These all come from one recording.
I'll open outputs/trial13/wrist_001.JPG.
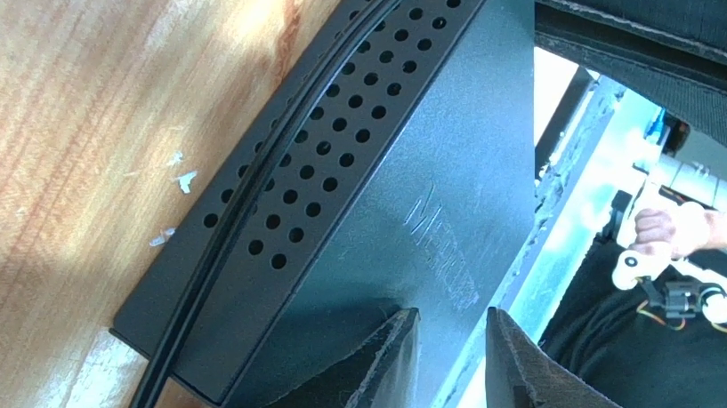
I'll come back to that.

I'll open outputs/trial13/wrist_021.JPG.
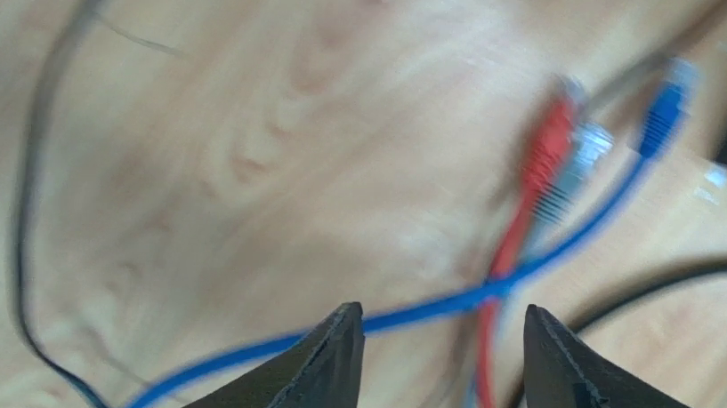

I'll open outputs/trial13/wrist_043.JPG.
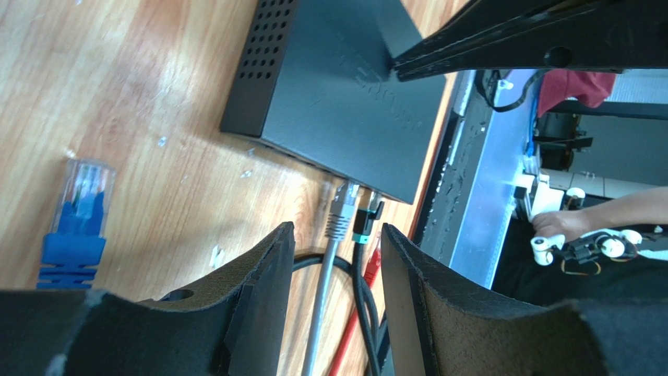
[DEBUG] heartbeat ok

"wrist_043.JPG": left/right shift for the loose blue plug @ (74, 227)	8 cm to the left.
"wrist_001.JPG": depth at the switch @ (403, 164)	11 cm.
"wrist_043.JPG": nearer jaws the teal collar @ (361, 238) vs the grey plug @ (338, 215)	The grey plug.
